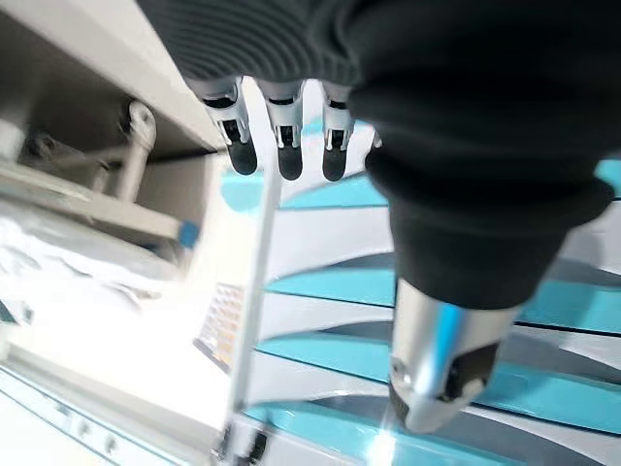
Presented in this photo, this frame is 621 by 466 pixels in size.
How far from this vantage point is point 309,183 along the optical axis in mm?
393

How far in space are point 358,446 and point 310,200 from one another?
0.902 ft

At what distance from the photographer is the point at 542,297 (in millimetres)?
238

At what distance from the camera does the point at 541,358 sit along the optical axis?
9.07 inches

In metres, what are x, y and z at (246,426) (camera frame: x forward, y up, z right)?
(0.353, -0.200, -0.068)

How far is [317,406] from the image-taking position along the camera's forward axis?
1.018 feet

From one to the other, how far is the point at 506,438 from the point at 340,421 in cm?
13.8

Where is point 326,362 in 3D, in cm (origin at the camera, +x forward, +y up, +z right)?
(31.6, -11.3, 2.3)

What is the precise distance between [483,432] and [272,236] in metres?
0.30

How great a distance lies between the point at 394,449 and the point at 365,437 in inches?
1.07

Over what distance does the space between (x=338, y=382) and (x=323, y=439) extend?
0.06 metres

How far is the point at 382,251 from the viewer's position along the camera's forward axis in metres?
0.32

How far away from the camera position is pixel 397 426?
0.27 meters

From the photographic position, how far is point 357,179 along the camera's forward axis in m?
0.36

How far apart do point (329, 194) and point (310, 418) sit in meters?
0.26

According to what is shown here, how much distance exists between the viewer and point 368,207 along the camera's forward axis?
346 mm

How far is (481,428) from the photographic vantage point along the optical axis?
0.788 ft

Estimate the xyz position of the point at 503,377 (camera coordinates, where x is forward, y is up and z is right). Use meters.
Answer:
(0.238, -0.096, 0.157)
